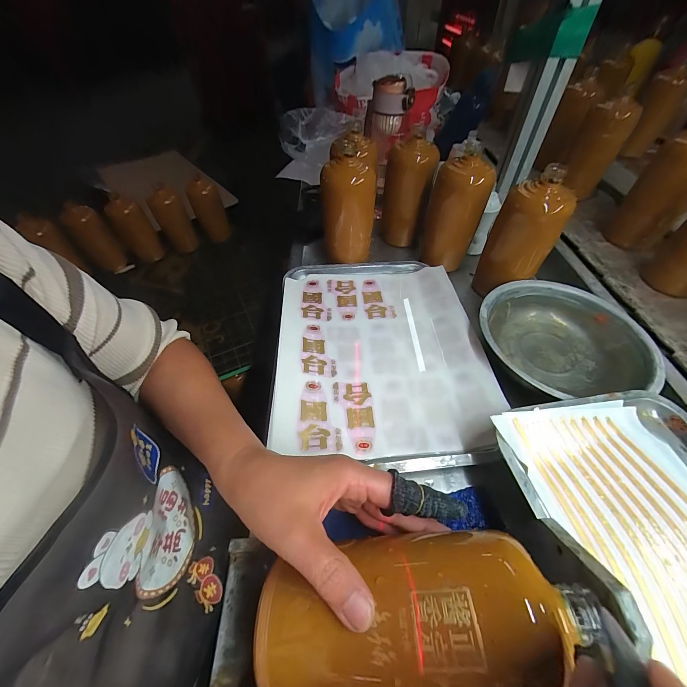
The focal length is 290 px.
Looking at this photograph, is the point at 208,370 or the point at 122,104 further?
the point at 122,104

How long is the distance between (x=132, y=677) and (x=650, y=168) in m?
0.85

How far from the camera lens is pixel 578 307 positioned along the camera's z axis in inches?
16.38

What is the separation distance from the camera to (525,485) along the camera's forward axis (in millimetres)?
247

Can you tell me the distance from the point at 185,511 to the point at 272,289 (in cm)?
63.6

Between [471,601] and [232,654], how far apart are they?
19.1cm

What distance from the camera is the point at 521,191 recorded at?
0.39 meters

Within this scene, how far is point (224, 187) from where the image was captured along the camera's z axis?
3.543 ft

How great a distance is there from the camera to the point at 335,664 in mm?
165

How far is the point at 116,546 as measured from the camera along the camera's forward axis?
17.4 centimetres

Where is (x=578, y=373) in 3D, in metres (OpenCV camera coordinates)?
(0.299, 0.038, 0.373)

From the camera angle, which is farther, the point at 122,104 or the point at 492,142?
the point at 122,104

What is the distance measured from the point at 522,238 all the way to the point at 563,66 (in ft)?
0.72

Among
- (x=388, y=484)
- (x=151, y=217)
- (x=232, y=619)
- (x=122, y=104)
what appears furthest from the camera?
(x=122, y=104)

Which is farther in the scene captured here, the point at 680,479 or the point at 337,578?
the point at 680,479

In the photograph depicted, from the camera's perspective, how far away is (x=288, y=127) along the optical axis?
2.202ft

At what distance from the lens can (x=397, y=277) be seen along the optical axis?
512 millimetres

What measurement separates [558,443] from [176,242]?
1058 millimetres

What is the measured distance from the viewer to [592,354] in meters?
0.39

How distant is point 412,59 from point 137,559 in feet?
3.73

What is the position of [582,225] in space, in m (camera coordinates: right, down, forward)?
(0.472, -0.232, 0.579)

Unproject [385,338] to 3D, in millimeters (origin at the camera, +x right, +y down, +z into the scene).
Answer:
(61, -7, 428)

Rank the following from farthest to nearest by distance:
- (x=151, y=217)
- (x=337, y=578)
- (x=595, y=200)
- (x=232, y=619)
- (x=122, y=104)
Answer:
(x=122, y=104) → (x=151, y=217) → (x=595, y=200) → (x=232, y=619) → (x=337, y=578)
